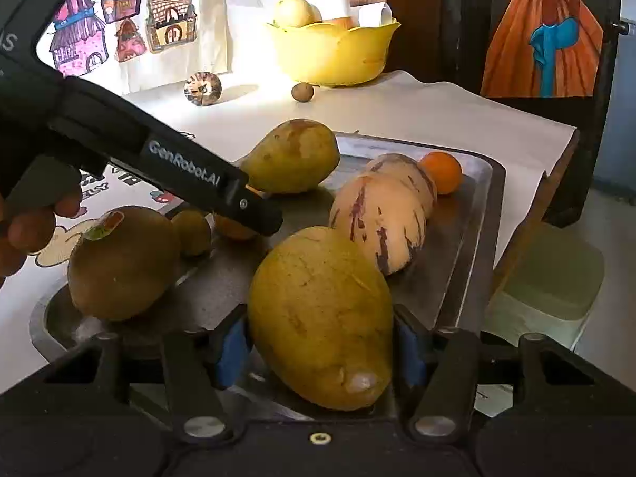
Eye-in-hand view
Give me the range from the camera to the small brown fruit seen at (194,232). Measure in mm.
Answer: Approx. 218 millimeters
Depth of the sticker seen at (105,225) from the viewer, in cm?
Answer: Approx. 16.4 centimeters
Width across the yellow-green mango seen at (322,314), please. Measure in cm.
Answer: Approx. 4.4 centimeters
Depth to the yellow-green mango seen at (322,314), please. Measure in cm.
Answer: Approx. 10.8 centimeters
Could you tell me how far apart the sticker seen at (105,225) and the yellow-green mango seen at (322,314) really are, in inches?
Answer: Approx. 4.6 inches
